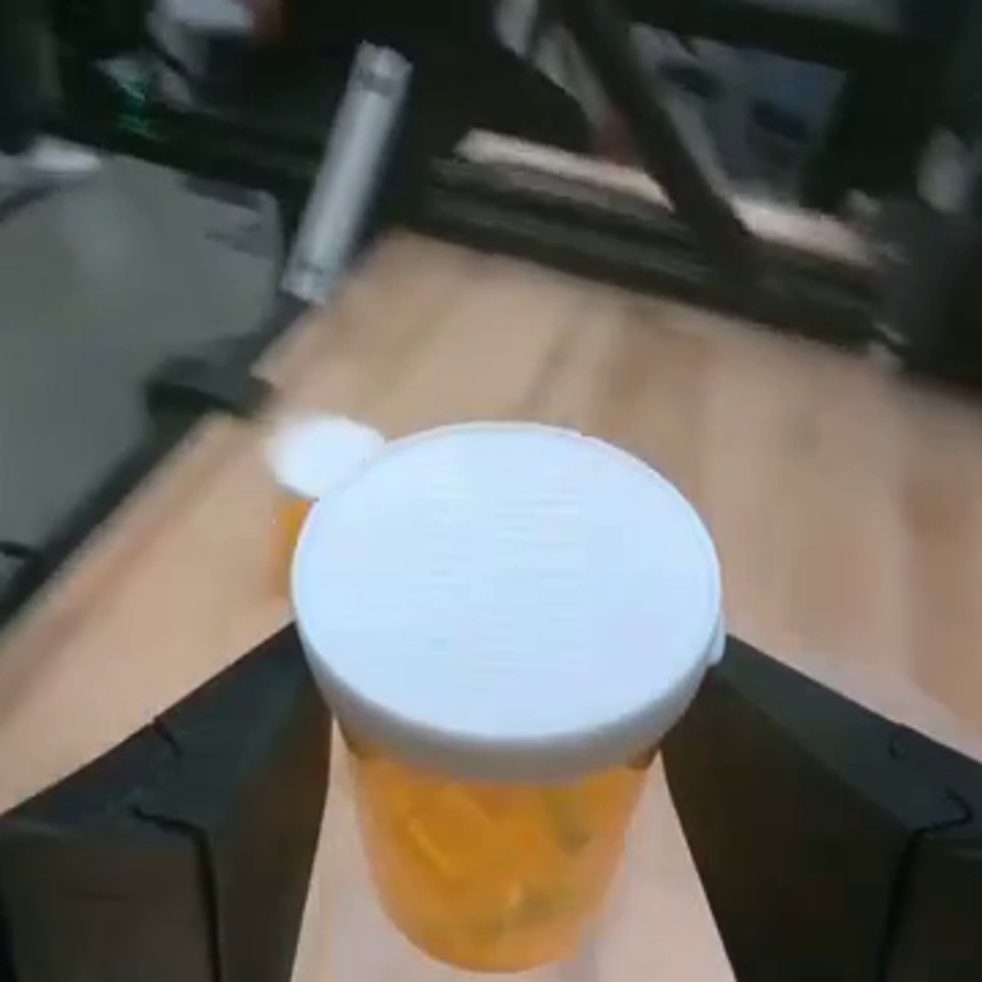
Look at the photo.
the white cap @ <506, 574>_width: 0.041 m
